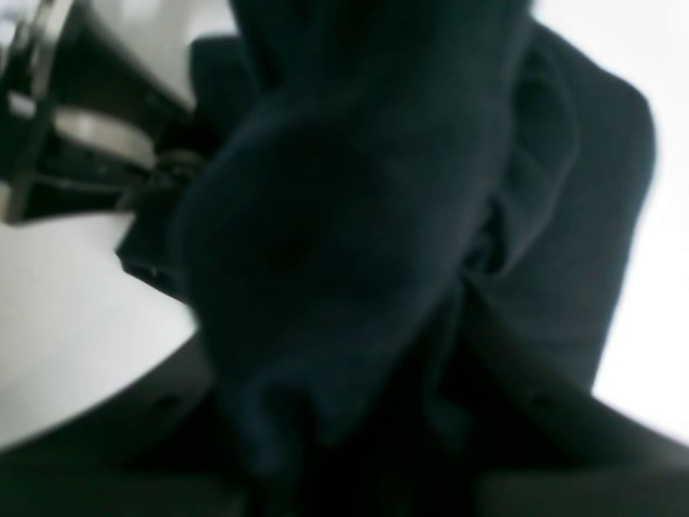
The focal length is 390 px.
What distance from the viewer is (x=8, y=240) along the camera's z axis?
0.827 feet

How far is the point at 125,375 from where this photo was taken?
0.26m

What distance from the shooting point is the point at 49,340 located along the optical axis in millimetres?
258

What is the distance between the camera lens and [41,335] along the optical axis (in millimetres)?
257

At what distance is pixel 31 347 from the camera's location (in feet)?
0.85

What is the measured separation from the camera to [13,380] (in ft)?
0.85

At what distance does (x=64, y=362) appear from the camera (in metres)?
0.26

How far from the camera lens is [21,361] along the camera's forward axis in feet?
0.85

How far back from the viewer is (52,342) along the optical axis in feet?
0.85
